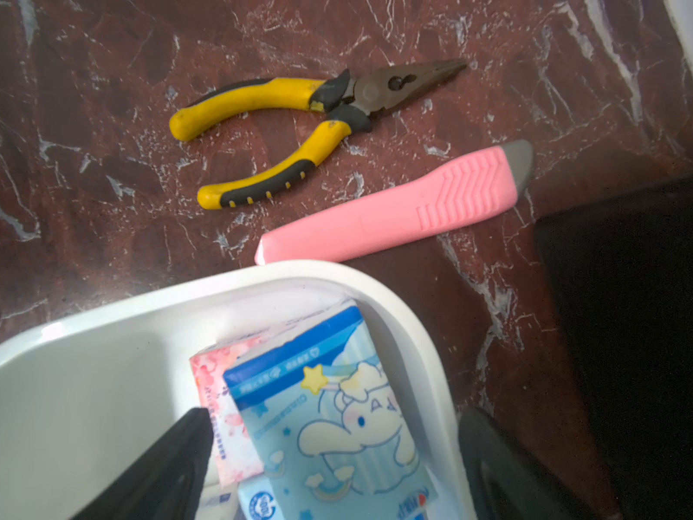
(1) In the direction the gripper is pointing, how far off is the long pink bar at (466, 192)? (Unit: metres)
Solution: about 0.089 m
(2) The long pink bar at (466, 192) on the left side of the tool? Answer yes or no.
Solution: no
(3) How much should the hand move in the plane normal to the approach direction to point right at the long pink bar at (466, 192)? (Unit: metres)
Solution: right by 0.068 m, up by 0.047 m
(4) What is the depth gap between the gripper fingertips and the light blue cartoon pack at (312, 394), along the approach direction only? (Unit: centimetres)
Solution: about 0.6 cm
